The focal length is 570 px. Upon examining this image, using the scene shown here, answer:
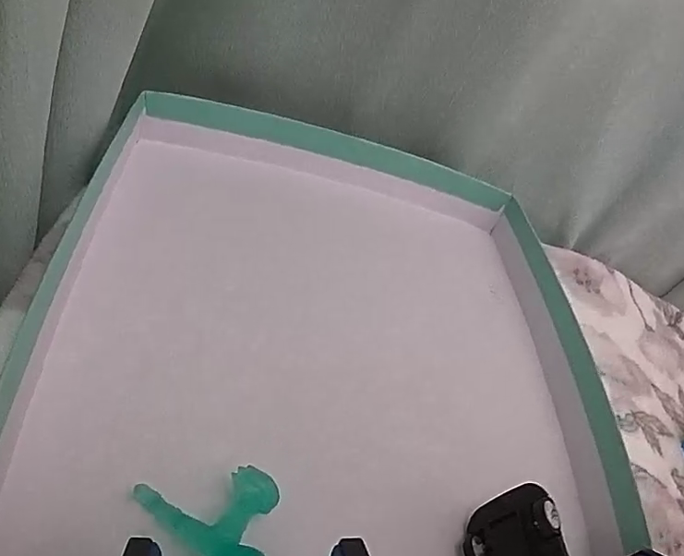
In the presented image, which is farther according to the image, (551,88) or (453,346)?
(551,88)

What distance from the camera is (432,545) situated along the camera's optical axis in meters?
0.186

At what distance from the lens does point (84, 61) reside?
21.0cm

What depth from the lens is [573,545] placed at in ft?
0.692

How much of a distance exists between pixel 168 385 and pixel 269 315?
0.060 metres

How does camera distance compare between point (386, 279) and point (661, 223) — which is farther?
point (661, 223)

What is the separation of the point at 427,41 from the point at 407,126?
6.0 centimetres

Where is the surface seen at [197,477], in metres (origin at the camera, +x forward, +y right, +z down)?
(0.174, -0.047, 0.065)

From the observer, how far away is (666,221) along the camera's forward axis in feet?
1.252

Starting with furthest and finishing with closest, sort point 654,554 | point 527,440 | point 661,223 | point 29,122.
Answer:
point 661,223 > point 527,440 > point 29,122 > point 654,554

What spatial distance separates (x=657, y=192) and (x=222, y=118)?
0.301m

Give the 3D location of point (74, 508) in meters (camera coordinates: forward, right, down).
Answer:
(0.149, -0.082, 0.069)

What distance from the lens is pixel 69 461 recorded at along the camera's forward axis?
0.161m

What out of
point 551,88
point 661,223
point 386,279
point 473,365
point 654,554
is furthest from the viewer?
point 661,223

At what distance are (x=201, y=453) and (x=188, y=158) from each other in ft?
0.636

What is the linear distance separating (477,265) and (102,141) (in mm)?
220

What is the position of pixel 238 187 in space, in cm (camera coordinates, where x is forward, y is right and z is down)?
(31.0, -5.5, -5.1)

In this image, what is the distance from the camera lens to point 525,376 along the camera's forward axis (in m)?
0.279

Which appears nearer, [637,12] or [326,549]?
[326,549]

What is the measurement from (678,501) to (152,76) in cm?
40.0

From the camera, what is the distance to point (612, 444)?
0.229m

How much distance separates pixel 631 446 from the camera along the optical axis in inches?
11.01

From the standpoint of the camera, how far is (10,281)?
20.1 centimetres
